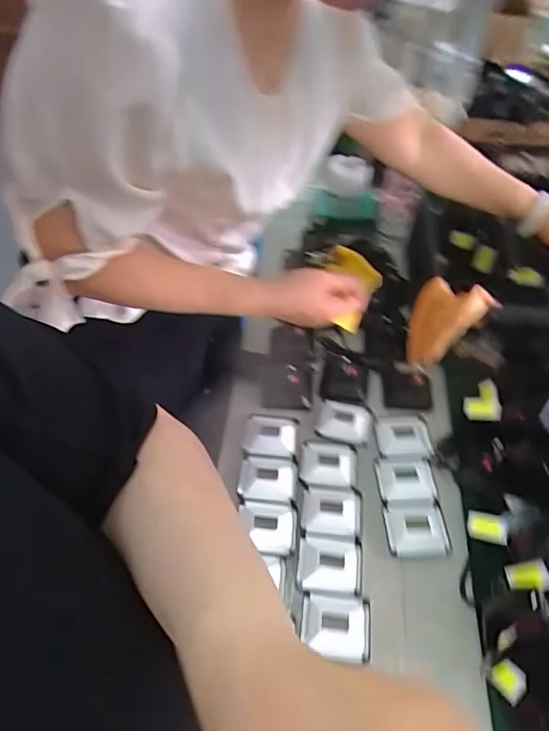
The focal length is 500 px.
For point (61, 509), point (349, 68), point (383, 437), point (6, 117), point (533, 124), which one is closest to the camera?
point (61, 509)

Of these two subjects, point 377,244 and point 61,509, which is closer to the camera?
point 61,509

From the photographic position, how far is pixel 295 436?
74.4 centimetres

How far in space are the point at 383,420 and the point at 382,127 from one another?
42.6cm

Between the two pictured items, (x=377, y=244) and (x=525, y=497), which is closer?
(x=525, y=497)

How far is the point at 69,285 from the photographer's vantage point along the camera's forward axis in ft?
1.635

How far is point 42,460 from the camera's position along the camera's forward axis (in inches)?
8.89

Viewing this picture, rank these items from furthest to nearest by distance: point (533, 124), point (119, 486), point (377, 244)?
point (533, 124) > point (377, 244) > point (119, 486)

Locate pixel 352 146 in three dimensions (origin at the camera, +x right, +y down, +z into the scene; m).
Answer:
(0.158, -0.444, 1.009)

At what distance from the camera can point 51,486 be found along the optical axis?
23.0cm

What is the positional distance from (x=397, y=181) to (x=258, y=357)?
463mm

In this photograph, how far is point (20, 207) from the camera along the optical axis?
45.5 centimetres

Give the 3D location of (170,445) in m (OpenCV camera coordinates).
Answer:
(-0.065, 0.051, 0.313)

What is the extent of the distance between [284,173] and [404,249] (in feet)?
1.374

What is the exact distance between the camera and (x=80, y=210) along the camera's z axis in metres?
0.443

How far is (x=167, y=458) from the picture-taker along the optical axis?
0.298 meters

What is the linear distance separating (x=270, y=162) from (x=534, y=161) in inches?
31.84

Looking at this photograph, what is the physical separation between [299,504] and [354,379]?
0.736ft

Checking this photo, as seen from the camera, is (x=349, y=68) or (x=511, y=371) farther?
(x=511, y=371)

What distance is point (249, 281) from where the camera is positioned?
1.829 feet

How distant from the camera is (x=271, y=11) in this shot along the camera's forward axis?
0.437 meters

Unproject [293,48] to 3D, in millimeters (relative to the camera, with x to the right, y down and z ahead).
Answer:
(22, -375, 587)

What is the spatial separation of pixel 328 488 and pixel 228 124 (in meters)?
0.474
